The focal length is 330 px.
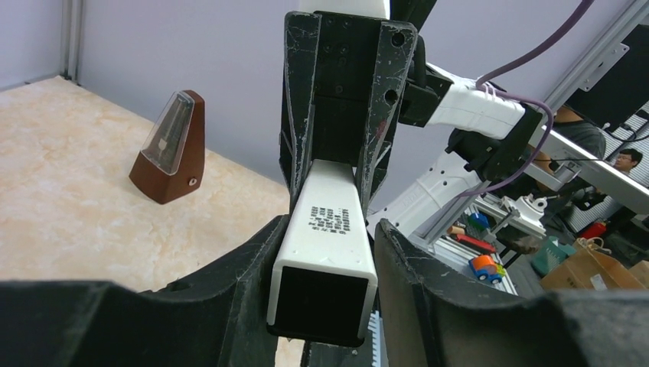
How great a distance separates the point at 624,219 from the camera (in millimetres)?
4041

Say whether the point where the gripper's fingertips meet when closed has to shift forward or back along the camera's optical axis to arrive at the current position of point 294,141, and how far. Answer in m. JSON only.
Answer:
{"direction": "forward", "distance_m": 0.041}

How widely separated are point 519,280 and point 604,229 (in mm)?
2174

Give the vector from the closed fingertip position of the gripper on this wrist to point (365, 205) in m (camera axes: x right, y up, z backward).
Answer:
(0.019, 0.008, -0.029)

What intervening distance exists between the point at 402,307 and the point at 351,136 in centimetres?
16.2

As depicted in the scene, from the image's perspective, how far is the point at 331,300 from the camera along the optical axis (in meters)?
0.093

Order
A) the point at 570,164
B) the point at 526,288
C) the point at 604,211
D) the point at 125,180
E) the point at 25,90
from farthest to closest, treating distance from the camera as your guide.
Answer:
1. the point at 604,211
2. the point at 526,288
3. the point at 570,164
4. the point at 25,90
5. the point at 125,180

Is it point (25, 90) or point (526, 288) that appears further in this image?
point (526, 288)

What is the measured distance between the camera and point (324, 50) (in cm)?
20.8

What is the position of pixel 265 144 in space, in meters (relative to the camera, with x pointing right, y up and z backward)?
(-0.166, 0.101, -0.849)

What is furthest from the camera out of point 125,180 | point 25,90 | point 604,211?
point 604,211

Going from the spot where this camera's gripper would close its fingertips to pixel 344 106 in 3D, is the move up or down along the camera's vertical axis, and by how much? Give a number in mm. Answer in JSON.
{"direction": "up", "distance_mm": 71}

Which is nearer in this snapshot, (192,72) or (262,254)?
(262,254)

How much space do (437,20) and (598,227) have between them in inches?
184.43

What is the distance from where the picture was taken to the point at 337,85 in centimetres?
21.8

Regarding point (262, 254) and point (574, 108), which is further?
point (574, 108)

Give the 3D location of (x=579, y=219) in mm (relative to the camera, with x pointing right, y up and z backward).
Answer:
(3220, -468, -4214)

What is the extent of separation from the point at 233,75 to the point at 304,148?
663 millimetres

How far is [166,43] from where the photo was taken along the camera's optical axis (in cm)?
75.3

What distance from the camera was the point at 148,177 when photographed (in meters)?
0.595

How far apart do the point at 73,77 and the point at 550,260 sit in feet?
11.928

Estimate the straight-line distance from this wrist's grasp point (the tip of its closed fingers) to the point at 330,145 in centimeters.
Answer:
10.0

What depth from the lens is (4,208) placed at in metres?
0.469

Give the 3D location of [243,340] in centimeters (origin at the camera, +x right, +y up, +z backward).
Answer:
(-1.8, -3.3, -7.0)

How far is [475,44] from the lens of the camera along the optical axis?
691 millimetres

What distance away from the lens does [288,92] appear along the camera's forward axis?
19.6 cm

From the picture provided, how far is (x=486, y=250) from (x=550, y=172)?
302 millimetres
